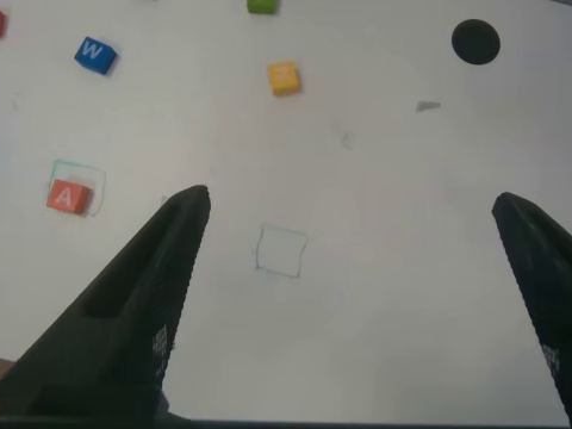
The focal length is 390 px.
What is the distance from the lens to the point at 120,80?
1.476 ft

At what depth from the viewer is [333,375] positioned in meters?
0.40

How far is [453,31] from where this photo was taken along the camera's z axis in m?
0.45

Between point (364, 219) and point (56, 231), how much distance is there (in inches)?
12.85

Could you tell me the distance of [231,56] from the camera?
1.474 feet

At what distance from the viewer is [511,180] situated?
417 mm

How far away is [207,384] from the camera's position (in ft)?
1.31

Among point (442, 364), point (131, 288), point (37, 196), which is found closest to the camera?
point (131, 288)

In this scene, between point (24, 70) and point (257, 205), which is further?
point (24, 70)

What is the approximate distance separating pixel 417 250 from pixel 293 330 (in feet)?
0.52

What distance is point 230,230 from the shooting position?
0.42 metres

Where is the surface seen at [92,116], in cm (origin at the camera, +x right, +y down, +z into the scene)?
(-21.1, -10.8, 44.5)

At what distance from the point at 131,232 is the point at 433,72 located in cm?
38.3

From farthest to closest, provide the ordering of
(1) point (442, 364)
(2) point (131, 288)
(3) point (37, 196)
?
(3) point (37, 196) > (1) point (442, 364) > (2) point (131, 288)

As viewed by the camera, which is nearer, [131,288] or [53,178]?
[131,288]

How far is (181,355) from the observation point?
1.329ft

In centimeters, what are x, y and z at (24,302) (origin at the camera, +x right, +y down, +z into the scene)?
(-26.7, 9.0, 41.9)

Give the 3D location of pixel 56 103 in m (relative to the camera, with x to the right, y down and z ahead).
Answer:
(-0.251, -0.123, 0.449)

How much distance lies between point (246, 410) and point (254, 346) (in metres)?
0.06

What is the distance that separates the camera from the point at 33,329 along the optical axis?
0.41 metres

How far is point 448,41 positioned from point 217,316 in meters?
0.41

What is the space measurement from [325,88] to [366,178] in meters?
0.11
